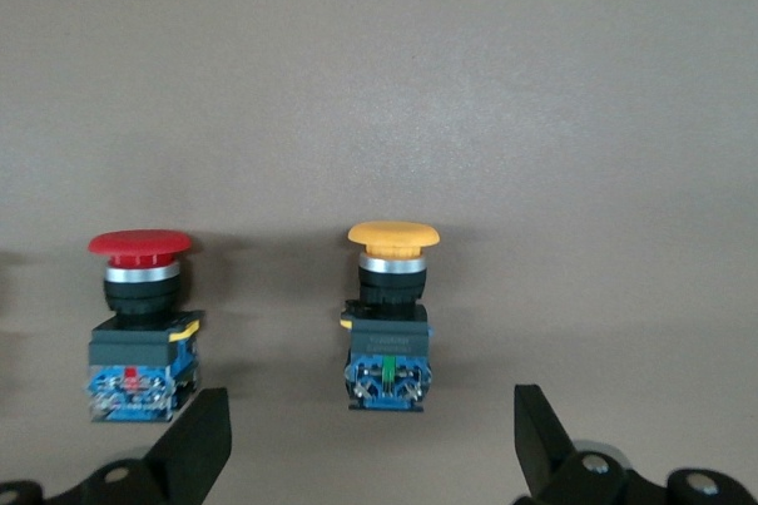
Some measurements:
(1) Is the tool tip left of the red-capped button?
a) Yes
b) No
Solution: b)
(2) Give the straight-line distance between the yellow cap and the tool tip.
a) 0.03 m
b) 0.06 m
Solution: b)
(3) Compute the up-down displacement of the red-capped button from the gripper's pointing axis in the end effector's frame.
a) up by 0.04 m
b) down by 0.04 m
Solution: a)
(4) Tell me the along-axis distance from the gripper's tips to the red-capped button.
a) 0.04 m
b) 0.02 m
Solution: a)
